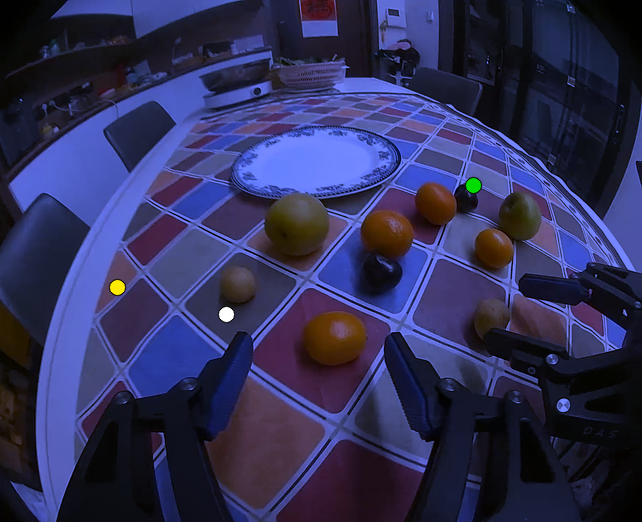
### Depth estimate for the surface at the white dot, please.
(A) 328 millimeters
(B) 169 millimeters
B

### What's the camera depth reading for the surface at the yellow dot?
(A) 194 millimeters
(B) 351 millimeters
A

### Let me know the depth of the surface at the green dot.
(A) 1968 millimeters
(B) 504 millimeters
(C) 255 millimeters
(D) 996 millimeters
C

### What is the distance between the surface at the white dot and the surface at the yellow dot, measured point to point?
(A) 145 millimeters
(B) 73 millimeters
A

